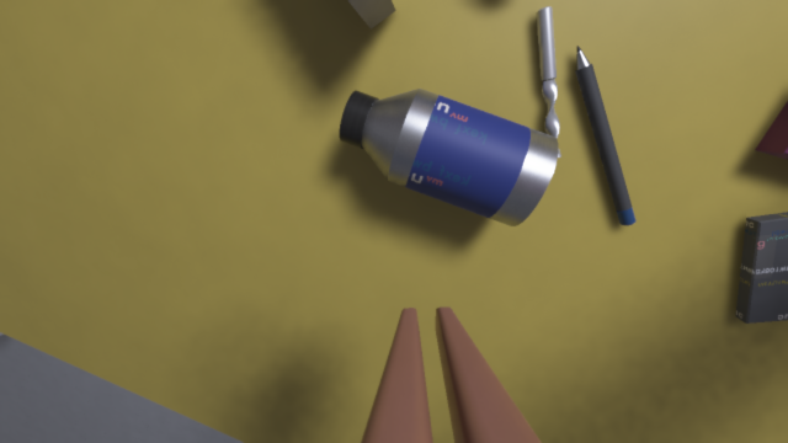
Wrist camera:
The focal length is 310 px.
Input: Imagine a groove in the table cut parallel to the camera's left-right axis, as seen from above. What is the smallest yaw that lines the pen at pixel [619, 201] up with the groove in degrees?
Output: 65 degrees
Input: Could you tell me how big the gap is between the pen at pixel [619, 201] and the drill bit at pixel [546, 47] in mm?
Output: 10 mm
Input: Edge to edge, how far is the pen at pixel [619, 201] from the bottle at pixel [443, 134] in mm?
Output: 32 mm
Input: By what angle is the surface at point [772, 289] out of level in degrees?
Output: 0 degrees
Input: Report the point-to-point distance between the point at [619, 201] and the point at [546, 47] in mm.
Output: 104 mm
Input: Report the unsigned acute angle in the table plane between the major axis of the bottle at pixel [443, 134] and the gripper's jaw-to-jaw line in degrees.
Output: 20 degrees
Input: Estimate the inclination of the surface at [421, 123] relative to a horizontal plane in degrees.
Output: 24 degrees
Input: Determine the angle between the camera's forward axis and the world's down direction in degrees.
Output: 20 degrees
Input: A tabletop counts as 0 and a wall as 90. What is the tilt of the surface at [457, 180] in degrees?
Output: 19 degrees
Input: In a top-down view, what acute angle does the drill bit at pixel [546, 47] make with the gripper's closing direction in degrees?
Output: 79 degrees
